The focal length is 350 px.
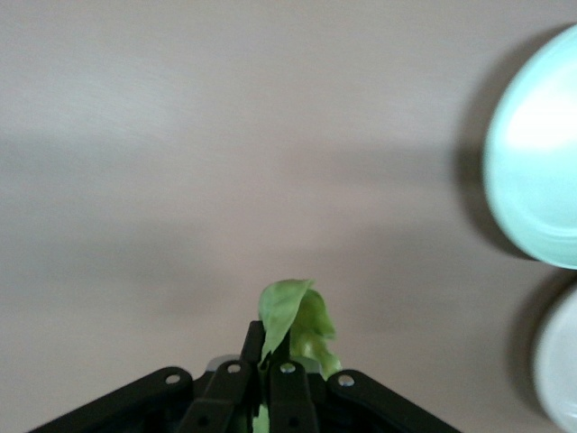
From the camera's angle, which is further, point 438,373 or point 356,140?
point 438,373

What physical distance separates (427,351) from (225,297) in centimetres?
19.9

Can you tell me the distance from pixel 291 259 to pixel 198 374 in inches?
5.65

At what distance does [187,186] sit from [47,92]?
0.408 ft

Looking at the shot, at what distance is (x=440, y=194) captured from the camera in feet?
0.976

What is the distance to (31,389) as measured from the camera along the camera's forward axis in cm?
32.3

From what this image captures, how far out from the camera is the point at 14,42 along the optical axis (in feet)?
0.838

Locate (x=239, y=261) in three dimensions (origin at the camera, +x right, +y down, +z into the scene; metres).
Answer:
(-0.045, 0.035, 0.303)

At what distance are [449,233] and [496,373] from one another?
0.158 metres

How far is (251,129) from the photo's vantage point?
0.278 metres

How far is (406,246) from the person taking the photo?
0.307 meters

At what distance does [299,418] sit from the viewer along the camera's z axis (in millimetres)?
87

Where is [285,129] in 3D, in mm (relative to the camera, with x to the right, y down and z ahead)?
(-5, -73, 279)

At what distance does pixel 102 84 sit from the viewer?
265mm

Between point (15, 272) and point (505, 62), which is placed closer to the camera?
point (505, 62)

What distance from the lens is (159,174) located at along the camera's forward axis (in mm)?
283
